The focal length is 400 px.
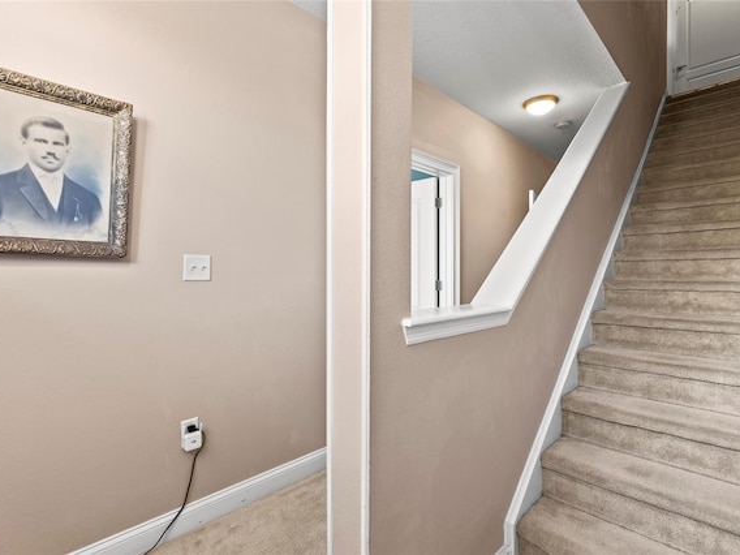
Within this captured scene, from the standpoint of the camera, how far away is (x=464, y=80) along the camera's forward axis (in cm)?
276

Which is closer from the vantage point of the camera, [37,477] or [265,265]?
[37,477]

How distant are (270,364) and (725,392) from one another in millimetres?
2007

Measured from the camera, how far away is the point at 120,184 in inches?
62.6

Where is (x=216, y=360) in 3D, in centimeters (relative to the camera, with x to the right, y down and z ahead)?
(-71, 38, 188)

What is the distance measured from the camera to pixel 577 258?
205 centimetres

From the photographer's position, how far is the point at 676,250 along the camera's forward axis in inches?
91.6

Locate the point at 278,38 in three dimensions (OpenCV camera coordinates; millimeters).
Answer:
(-474, -1239, 2092)

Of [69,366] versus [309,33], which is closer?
[69,366]

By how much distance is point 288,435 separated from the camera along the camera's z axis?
215 centimetres

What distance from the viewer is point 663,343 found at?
1.94m

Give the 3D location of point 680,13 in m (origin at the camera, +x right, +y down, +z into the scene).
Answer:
(3.55, -3.01, 4.53)

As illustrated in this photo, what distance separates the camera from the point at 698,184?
259 cm

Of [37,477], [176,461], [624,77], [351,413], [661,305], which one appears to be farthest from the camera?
[624,77]

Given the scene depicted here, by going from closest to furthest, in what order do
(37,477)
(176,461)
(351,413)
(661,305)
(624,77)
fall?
1. (351,413)
2. (37,477)
3. (176,461)
4. (661,305)
5. (624,77)

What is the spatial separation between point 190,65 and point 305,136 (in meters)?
0.64

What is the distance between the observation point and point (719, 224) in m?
2.25

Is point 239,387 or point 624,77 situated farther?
point 624,77

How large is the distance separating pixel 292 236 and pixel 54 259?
102 cm

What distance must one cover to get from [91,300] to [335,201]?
112 centimetres

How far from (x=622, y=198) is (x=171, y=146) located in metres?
2.72

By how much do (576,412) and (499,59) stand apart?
205 cm

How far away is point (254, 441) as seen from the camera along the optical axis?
2.01 meters
